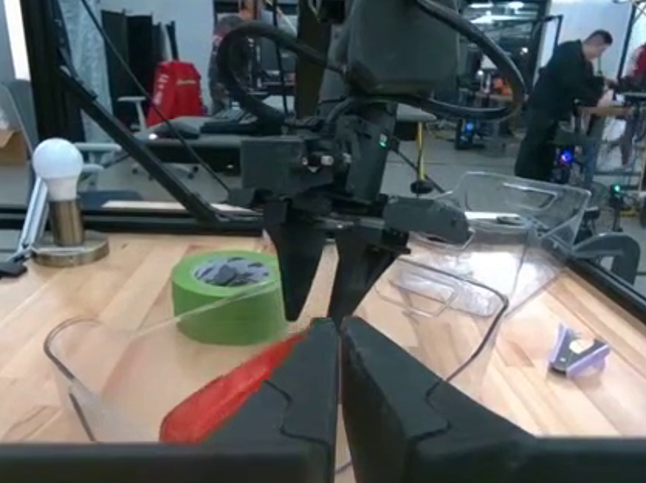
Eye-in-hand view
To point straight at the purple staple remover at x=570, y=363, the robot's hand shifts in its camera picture down.
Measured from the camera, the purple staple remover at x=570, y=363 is 43.4 centimetres away.
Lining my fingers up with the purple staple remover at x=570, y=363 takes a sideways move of 23.1 centimetres right.
